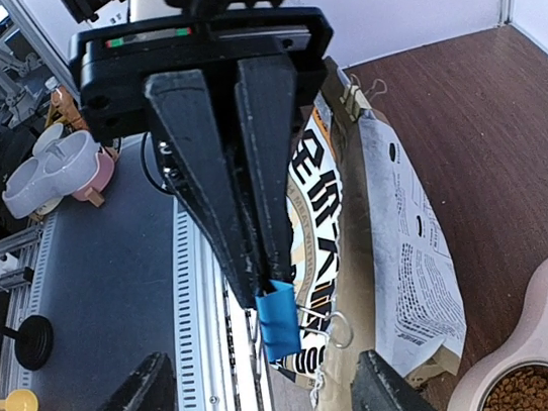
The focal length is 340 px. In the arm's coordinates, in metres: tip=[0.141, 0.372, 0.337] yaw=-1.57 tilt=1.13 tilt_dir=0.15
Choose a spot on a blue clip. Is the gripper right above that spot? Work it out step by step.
Blue clip: at (277, 307)
Spot straight below the gripper: (306, 389)
Gap right in the image: about 0.006 m (measured in the arm's xy plane; from this camera angle, the point appears left of the landing spot)
Gap up in the image: about 0.018 m
Image right, in the arm's axes = (cos(yaw), sin(yaw)) = (cos(-1.57), sin(-1.57)) = (0.001, -1.000)
Image up, in the arm's axes = (-sin(yaw), cos(yaw)) = (1.000, 0.001)
Move = gap right * image right + gap up * image up = 0.006 * (0.001, -1.000) + 0.018 * (1.000, 0.001) = (0.018, -0.006) m
New position = tip + move = (0.141, 0.372) + (0.018, -0.006) = (0.159, 0.366) m
Length of the move = sqrt(0.018^2 + (-0.006)^2) = 0.019 m
Lined up (within 0.02 m)? 0.019 < 0.02, so yes
